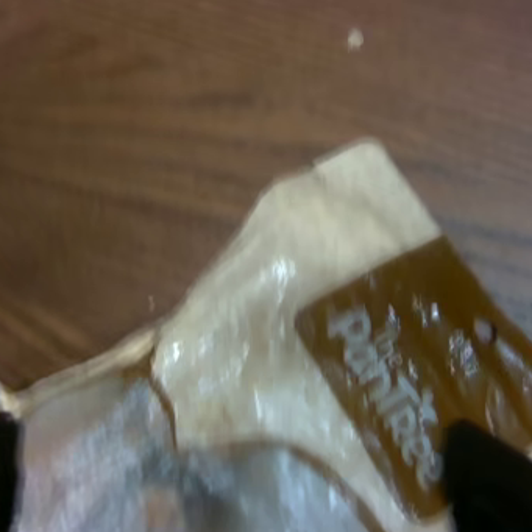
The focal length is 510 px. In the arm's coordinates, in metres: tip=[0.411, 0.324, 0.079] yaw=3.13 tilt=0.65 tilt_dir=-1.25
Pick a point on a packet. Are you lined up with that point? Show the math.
Packet: pixel (250, 425)
Going straight down, the gripper lands at: (291, 408)
Offset right in the picture ≈ -0.012 m
Offset up in the picture ≈ -0.005 m
Picture right, in the arm's axes = (cos(yaw), sin(yaw)) = (cos(3.13), sin(3.13)) = (-1.000, 0.012)
Picture up, in the arm's axes = (-sin(yaw), cos(yaw)) = (-0.012, -1.000)
Move = offset right · picture right + offset up · picture up = -0.012 · (-1.000, 0.012) + (-0.005) · (-0.012, -1.000) = (0.012, 0.005) m
Target = tip + move = (0.411, 0.324) + (0.012, 0.005) = (0.423, 0.329) m
Distance to move = √(0.012² + 0.005²) = 0.013 m
Lined up (within 0.02 m)? 0.013 < 0.02, so yes
